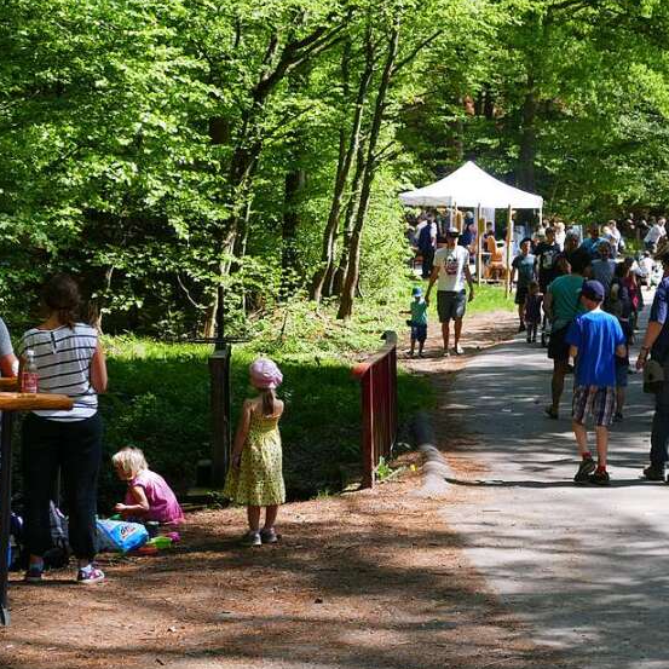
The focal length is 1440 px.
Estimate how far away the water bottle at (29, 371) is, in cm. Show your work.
Edges: (28, 349), (28, 392)
True size ≈ 21.7 cm
Size in pixels = 392 - 349 = 43 px
Depth = focal length · true size / size in pixels = 1440 · 21.7 / 43 = 726.7 cm
